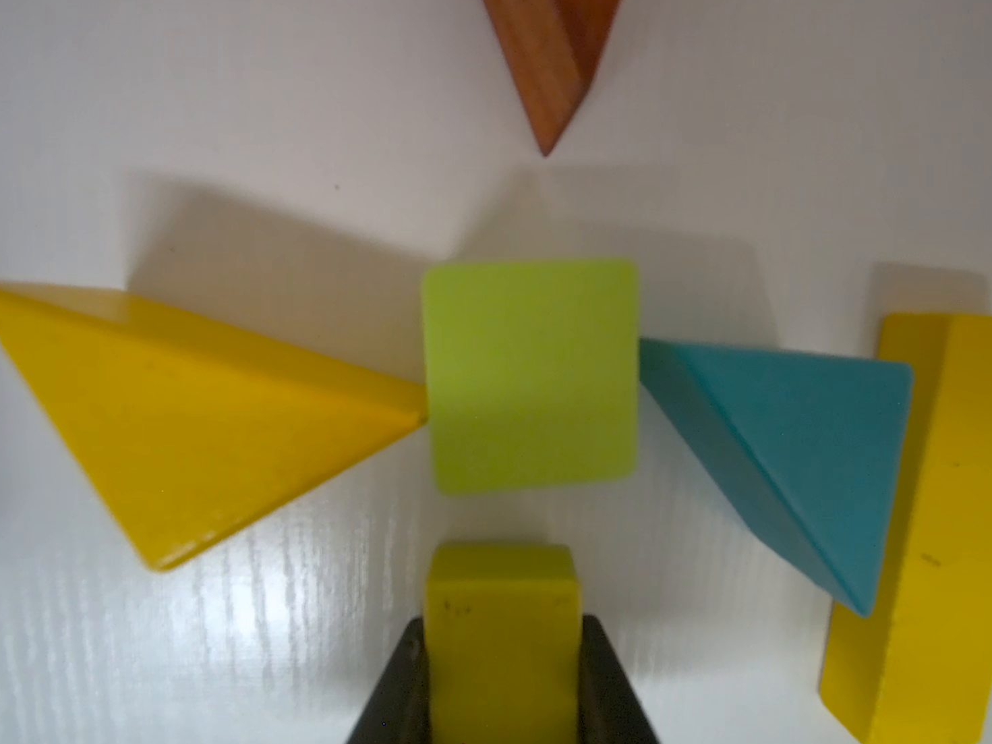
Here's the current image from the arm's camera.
Prompt: Which direction along each gripper axis, and how far, to get the fingertips on the yellow wedge at (x=206, y=419), in centimeters?
Response: left by 4.3; up by 5.5; back by 0.6

Prompt: alignment move for the teal wedge at (x=800, y=442), in centimeters?
Response: right by 5.0; up by 4.6

Prompt: To get the tool pointing straight at the brown wedge at (x=548, y=56), which way do I go and by how much, in centimeters?
Response: right by 0.7; up by 10.0

Prompt: The green cube at (x=530, y=375): nearer than 4 cm to the end effector's fingertips?
Response: No.

Prompt: From the tips of the fingers, how far forward along the approach axis is the brown wedge at (x=548, y=56), in centimeters? Digits only.
Response: 2.8

Prompt: how far away is the yellow bar at (x=502, y=657) from the camera in this shot
Measure in centimeters. Digits only.
Response: 8.3

